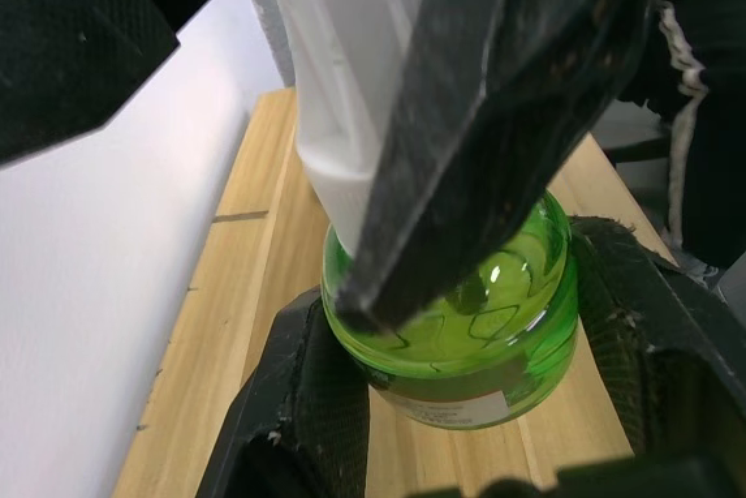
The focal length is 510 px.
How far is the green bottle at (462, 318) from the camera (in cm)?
8.0
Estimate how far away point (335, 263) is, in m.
0.079
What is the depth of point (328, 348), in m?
0.078
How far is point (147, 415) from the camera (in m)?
0.273
